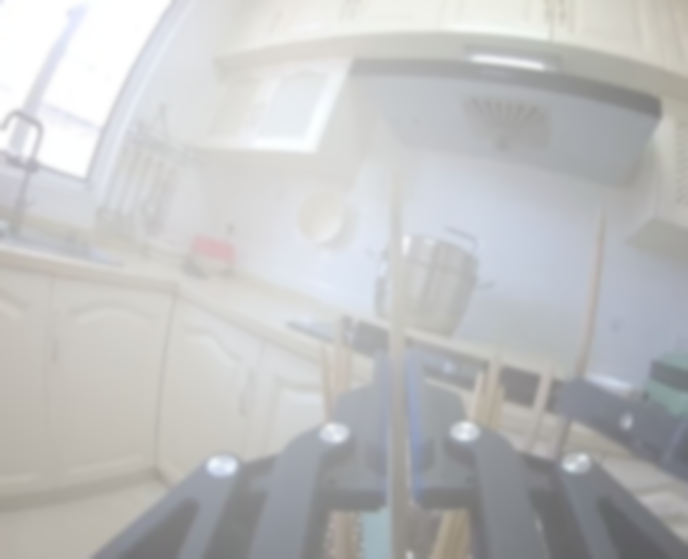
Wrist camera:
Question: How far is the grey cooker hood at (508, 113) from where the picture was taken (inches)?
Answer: 35 inches.

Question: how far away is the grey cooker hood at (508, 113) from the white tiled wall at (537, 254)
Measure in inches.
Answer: 19 inches.

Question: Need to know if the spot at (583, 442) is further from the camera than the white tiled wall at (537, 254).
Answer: No.

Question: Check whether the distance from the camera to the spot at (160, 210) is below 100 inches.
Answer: Yes.

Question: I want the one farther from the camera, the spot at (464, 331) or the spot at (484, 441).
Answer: The spot at (464, 331).

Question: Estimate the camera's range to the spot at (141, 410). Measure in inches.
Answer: 39 inches.

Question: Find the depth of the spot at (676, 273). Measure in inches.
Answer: 33 inches.

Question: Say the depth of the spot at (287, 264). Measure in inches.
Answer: 61 inches.

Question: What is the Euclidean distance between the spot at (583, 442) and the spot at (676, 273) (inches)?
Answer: 32 inches.

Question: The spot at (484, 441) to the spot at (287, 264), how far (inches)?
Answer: 60 inches.

